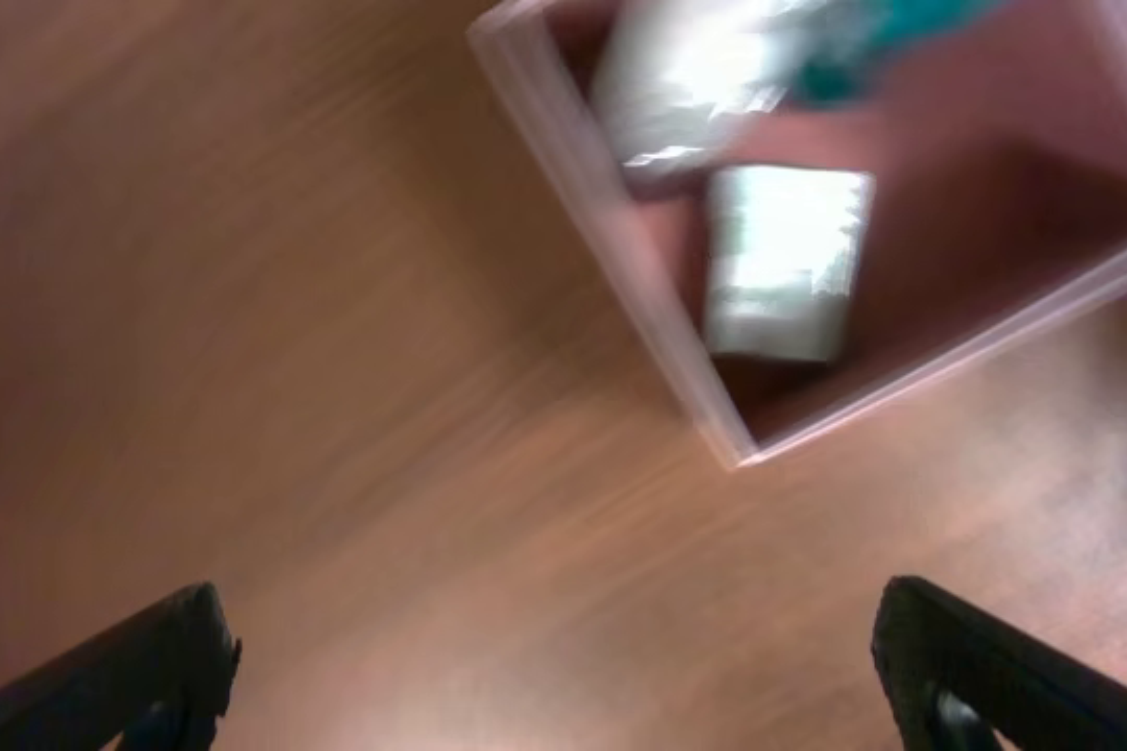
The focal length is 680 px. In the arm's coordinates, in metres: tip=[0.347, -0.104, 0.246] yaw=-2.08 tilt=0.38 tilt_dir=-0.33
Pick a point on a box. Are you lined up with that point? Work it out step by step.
Box: at (1029, 136)
Where the gripper would land: (597, 404)
Error right in the image ≈ 0.206 m
Error up in the image ≈ 0.134 m
Image right, in the arm's axes = (cos(yaw), sin(yaw)) = (cos(-2.08), sin(-2.08)) = (-0.487, -0.873)
Image up, in the arm's axes = (-sin(yaw), cos(yaw)) = (0.873, -0.487)
Move = error right · image right + error up · image up = 0.206 · (-0.487, -0.873) + 0.134 · (0.873, -0.487) = (0.017, -0.245) m
Target = tip + move = (0.347, -0.104) + (0.017, -0.245) = (0.364, -0.349) m
Distance to move = √(0.017² + (-0.245)²) = 0.246 m
Lined up (within 0.02 m)? 0.246 ≥ 0.02, so no
